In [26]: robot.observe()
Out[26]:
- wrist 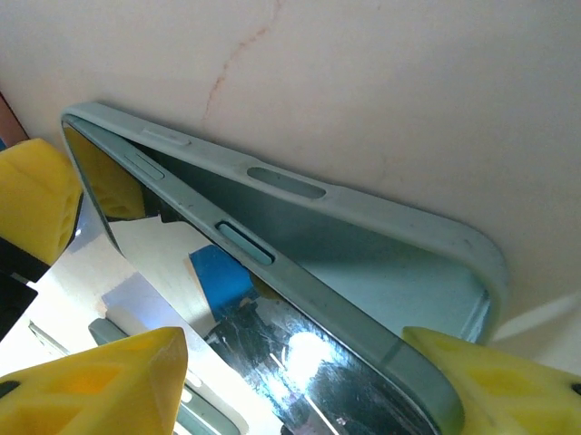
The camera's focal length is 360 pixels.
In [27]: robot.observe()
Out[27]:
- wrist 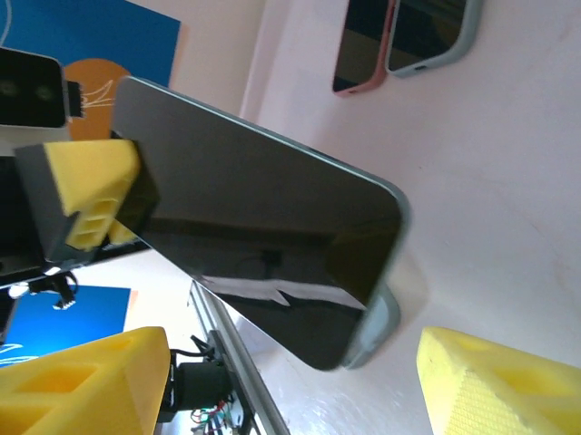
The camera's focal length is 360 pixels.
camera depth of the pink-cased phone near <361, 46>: 319 millimetres
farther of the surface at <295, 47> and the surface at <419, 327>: the surface at <295, 47>
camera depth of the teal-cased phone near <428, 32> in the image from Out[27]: 247 millimetres
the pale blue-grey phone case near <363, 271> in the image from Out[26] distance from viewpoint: 90 millimetres
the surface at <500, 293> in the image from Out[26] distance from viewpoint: 73 millimetres
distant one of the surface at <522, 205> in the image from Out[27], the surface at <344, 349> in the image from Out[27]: the surface at <522, 205> in the image from Out[27]
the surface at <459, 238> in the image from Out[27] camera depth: 210 millimetres
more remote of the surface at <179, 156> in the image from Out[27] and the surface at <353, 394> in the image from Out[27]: the surface at <353, 394> in the image from Out[27]
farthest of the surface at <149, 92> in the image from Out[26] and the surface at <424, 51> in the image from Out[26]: the surface at <149, 92> in the image from Out[26]
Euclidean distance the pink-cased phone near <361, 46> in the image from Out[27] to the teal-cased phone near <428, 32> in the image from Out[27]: 83 millimetres
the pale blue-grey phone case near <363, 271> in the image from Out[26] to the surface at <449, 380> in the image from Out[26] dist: 31 millimetres
